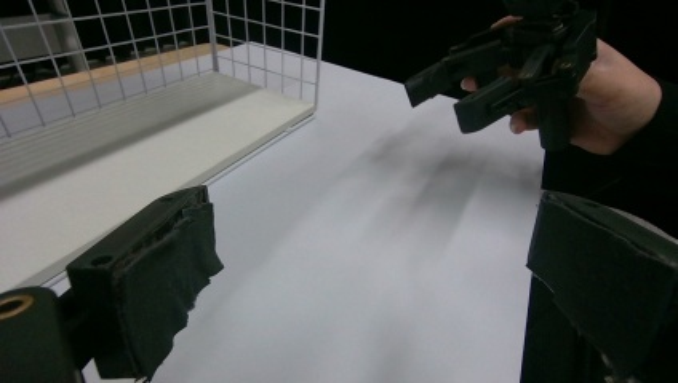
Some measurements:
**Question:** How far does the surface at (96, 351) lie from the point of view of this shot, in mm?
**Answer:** 63 mm

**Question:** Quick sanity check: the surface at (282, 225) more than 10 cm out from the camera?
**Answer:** yes

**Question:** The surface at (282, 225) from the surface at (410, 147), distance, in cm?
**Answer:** 18.2 cm

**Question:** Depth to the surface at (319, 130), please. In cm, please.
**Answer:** 38.4 cm

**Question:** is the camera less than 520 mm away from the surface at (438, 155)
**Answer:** yes

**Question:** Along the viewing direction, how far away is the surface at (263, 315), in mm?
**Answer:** 200 mm

